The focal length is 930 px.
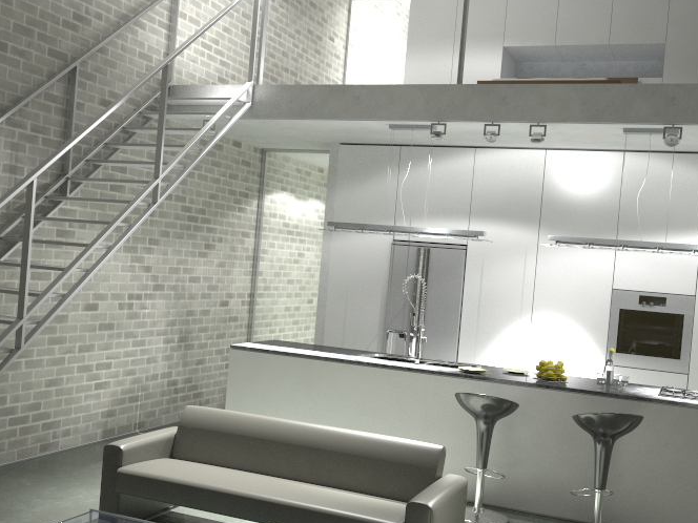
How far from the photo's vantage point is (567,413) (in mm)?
6978

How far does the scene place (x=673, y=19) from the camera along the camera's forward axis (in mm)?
10660

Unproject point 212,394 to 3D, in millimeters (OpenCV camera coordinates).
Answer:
(-1482, 1448, 10055)

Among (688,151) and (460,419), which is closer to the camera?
(460,419)

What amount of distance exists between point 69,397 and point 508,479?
11.9 ft

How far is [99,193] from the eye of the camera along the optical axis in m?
7.86

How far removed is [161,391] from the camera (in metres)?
9.05

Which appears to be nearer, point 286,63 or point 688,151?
point 688,151

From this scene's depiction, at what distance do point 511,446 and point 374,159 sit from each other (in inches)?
142

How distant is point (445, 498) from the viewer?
517 centimetres

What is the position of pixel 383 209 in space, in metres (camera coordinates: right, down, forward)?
(0.34, -0.53, 9.53)

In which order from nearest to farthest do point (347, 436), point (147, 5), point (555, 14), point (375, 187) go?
point (347, 436) → point (147, 5) → point (375, 187) → point (555, 14)

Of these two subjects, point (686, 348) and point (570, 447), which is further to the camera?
point (686, 348)

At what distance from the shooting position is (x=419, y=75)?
38.2 ft

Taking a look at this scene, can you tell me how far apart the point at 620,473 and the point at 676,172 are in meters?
3.05

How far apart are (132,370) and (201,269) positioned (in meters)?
1.49

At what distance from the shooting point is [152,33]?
8446 mm

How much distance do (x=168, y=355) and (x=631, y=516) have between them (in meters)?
4.54

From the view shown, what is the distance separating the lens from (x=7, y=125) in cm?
674

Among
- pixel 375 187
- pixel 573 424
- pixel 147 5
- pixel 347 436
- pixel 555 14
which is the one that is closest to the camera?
pixel 347 436

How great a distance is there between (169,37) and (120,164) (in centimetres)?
177

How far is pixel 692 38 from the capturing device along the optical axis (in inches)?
417

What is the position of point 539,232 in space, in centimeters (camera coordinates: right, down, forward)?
(180, -27, 897)
